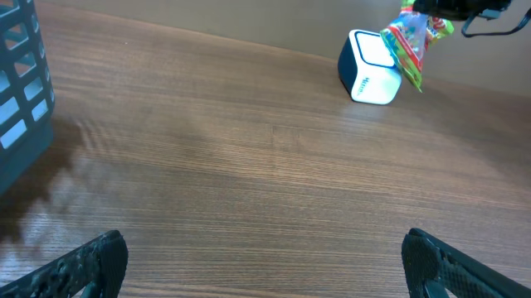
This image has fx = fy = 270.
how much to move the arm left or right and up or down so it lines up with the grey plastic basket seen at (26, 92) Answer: 7.6 inches left and 0.7 inches up
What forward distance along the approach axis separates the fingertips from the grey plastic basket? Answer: 5.6 inches
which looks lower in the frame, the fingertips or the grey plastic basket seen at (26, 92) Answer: the fingertips
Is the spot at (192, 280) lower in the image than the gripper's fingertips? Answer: yes
